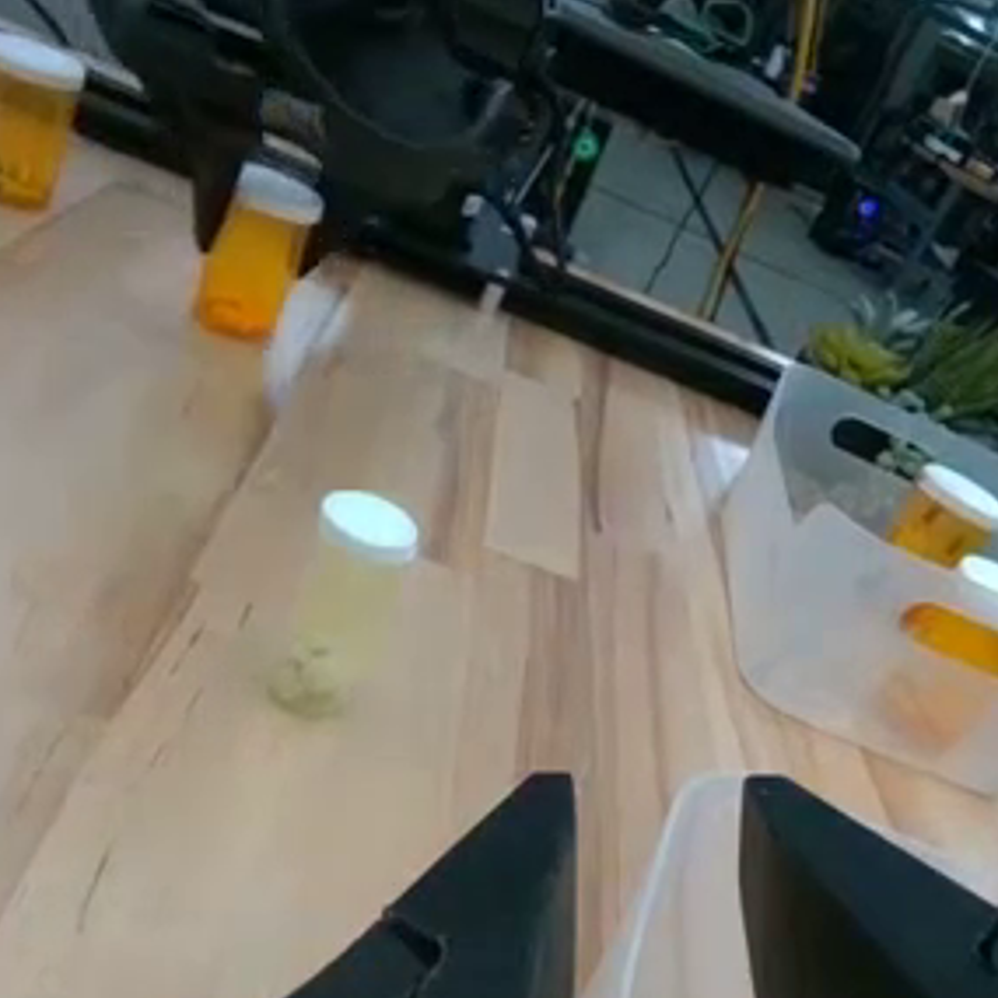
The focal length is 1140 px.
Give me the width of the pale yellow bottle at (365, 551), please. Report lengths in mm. Something like 26mm.
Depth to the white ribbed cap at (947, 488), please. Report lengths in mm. Close to 528mm.
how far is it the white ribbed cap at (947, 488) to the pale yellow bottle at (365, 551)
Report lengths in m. Roughly 0.329m in a straight line.
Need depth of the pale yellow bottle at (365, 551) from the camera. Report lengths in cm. Roughly 29.9cm.
